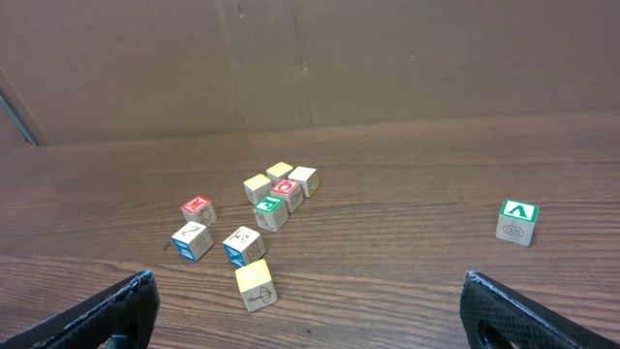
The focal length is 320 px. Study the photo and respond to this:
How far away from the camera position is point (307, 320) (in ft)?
0.907

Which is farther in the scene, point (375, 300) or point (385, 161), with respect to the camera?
point (385, 161)

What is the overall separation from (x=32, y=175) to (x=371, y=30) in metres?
0.767

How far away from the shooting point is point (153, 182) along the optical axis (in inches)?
21.87

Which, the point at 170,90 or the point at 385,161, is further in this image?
the point at 170,90

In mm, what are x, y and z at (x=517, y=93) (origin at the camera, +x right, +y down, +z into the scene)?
(355, -134, 525)

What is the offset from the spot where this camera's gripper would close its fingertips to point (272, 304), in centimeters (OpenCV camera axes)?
(-3.2, 9.0, 20.2)

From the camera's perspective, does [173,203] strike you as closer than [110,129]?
Yes

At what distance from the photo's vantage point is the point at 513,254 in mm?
298

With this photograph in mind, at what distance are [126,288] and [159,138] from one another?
74.7 centimetres

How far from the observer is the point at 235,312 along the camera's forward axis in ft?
0.971

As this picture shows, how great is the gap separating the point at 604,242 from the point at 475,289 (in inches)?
12.26

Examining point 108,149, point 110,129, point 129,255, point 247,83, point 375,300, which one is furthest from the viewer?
point 110,129

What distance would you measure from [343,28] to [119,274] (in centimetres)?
49.5

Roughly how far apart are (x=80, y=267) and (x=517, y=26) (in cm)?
70.2

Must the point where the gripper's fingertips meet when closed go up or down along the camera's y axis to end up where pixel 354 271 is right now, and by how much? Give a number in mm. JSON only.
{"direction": "down", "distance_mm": 64}

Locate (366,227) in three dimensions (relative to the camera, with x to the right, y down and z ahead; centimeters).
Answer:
(6.9, 6.3, 36.5)

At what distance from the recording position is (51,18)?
67.2 cm

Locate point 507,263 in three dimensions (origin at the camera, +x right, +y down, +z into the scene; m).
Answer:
(0.186, 0.084, 0.290)

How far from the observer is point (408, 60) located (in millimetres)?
540

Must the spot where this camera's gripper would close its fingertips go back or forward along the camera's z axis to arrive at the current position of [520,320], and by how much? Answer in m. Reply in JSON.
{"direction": "back", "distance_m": 0.026}

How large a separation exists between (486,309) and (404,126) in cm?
52.6

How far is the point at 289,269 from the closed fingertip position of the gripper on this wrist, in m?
0.246

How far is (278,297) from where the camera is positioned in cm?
30.3

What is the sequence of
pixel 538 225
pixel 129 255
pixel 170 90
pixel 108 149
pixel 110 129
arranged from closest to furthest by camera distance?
1. pixel 538 225
2. pixel 129 255
3. pixel 170 90
4. pixel 108 149
5. pixel 110 129

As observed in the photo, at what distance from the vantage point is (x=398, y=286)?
0.951 feet

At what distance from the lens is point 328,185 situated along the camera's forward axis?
452mm
